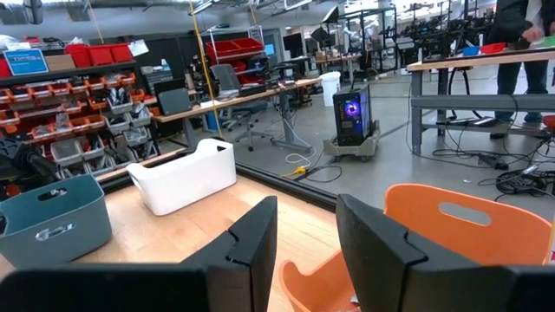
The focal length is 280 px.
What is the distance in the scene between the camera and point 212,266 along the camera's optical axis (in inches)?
1.43

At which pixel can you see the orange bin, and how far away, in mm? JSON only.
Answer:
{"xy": [469, 226], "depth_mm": 278}

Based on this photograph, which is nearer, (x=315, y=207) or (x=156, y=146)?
(x=315, y=207)

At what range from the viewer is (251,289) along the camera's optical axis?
0.06 m

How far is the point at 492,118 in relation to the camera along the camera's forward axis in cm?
216.7

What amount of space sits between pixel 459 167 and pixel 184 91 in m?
2.51

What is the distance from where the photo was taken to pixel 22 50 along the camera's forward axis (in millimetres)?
2070

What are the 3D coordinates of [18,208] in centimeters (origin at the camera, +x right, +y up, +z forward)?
(-48.5, -9.3, 51.8)

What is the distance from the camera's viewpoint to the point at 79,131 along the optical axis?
7.644ft

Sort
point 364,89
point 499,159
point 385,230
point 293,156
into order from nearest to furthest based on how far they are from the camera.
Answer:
point 385,230
point 499,159
point 364,89
point 293,156

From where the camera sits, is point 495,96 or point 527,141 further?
point 527,141

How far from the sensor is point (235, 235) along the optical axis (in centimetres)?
7.0

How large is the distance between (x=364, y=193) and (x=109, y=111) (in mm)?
2324

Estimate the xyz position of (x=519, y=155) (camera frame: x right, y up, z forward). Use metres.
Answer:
(1.868, 0.022, 2.156)

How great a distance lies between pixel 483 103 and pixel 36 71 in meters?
3.35

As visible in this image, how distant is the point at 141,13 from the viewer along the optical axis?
4.64 meters

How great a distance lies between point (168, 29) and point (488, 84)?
16.052 ft

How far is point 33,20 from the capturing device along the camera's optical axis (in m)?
3.93
